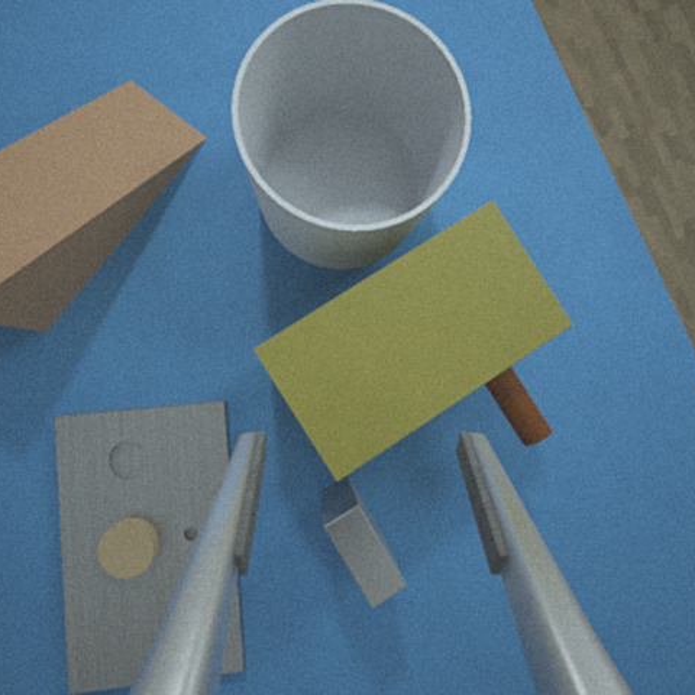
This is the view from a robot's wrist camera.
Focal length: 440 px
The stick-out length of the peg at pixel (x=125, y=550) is 0.4 in.
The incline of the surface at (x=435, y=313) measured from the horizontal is 0 degrees.
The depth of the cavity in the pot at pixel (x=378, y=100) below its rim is 3.3 in.
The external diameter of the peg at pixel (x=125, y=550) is 1.3 in.
